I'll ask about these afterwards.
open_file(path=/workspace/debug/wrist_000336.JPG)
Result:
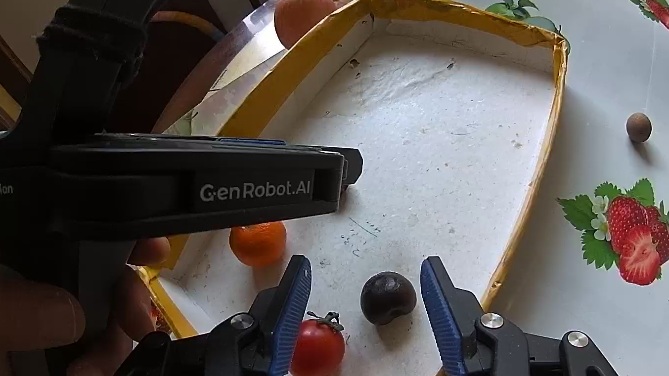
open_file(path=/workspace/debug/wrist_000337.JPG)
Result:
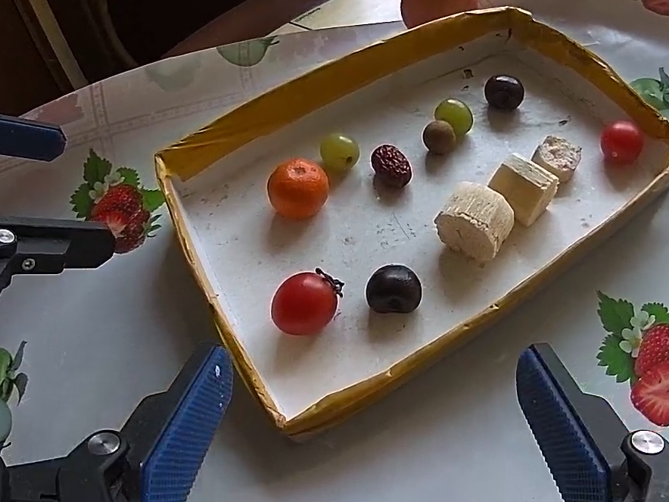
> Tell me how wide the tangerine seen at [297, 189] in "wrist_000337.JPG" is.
1.4 inches.
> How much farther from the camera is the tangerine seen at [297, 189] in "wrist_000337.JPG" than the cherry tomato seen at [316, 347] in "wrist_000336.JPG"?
5.2 inches.
